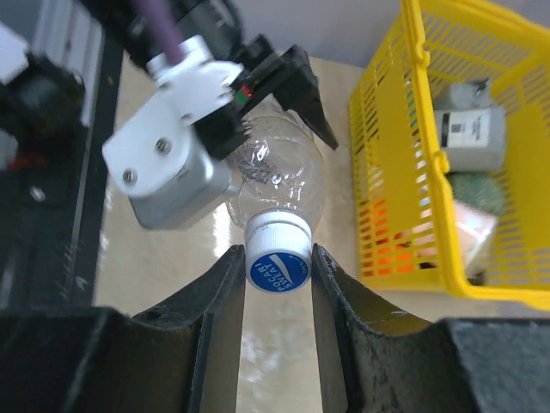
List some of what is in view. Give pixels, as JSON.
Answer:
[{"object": "clear bottle", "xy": [277, 168]}]

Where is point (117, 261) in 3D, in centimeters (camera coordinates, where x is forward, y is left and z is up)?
(46.0, 22.5, -6.8)

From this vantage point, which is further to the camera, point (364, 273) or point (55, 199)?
point (364, 273)

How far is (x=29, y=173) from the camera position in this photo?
1.486ft

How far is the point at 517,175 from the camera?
0.59 m

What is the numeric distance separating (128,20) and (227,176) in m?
0.11

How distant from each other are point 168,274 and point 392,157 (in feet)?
1.19

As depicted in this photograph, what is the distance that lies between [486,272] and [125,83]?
0.71 meters

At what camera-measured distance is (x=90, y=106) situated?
20.26 inches

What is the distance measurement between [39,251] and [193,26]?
1.309 feet

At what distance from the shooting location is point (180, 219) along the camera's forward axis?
0.461ft

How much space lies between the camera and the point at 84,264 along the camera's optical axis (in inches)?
17.59

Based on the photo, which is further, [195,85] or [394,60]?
[394,60]

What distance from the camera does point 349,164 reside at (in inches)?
25.11

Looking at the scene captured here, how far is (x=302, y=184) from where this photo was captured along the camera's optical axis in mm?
168

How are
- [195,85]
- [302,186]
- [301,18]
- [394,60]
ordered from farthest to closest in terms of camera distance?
1. [301,18]
2. [394,60]
3. [302,186]
4. [195,85]

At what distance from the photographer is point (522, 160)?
586 millimetres

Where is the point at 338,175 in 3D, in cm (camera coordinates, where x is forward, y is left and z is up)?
(62.2, -10.3, 6.6)
